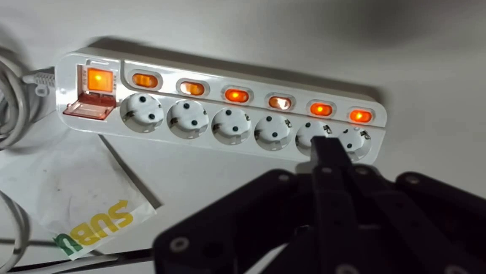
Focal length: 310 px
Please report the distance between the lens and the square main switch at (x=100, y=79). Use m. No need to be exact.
approximately 0.28 metres

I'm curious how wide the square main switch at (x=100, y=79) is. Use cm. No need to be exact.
approximately 2 centimetres

